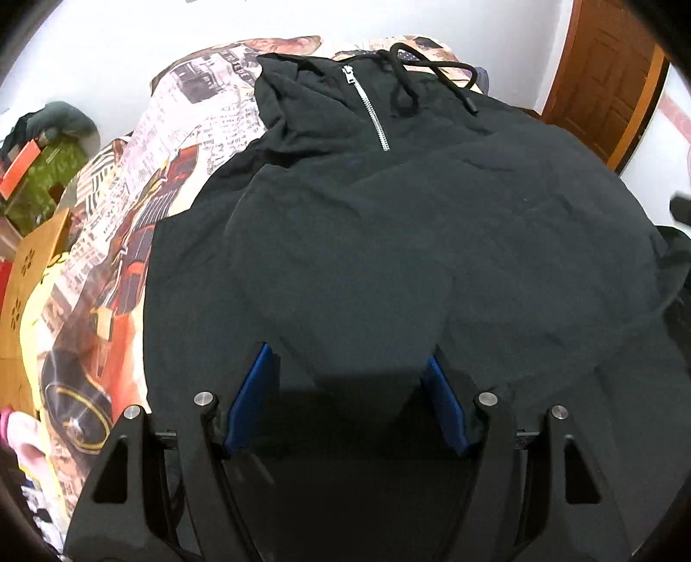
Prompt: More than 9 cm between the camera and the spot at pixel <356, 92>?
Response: yep

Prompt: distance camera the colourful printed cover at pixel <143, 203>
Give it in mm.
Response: Maybe 288 mm.

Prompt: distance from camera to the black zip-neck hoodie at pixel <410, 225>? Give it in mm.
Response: It's 159 mm away.

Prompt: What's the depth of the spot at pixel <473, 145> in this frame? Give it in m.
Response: It's 0.189 m away.

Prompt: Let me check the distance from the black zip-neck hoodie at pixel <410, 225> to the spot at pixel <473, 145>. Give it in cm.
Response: Straight line: 11.1 cm.

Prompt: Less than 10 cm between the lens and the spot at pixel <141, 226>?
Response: nope

